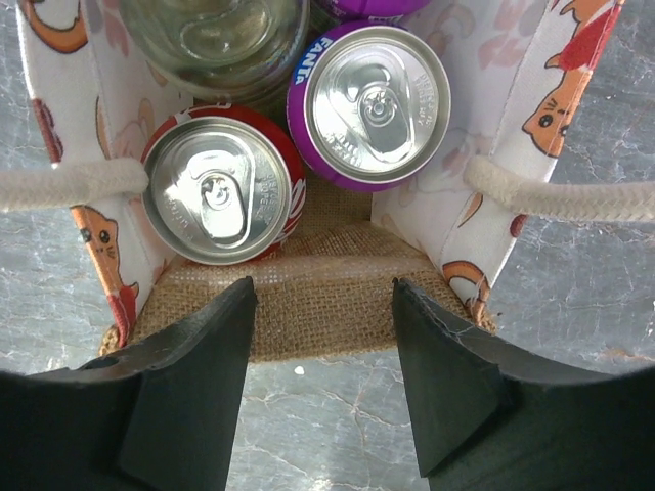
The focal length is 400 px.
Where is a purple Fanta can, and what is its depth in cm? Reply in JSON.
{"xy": [369, 96], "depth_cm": 14.9}
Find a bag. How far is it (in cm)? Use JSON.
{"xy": [519, 58], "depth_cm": 14.9}
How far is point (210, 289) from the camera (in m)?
0.152
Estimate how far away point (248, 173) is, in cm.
14.6
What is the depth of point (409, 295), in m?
0.128
